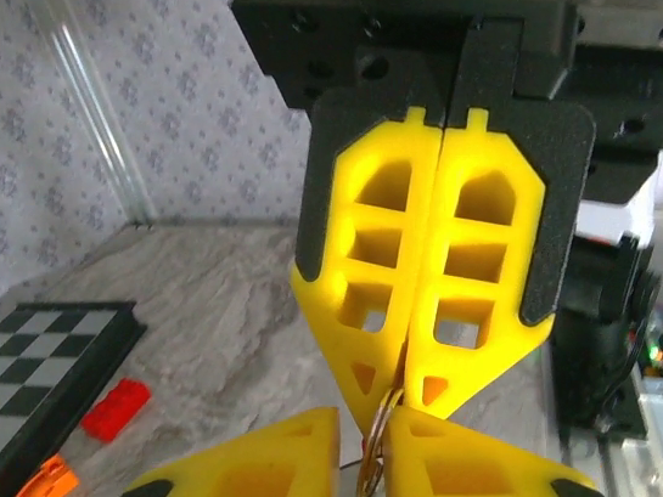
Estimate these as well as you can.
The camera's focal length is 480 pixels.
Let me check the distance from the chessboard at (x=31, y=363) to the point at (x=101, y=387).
8.1 cm
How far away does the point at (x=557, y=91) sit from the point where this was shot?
8.4 cm
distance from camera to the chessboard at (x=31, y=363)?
54.0 cm
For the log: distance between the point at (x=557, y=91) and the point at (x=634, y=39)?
2.8 cm
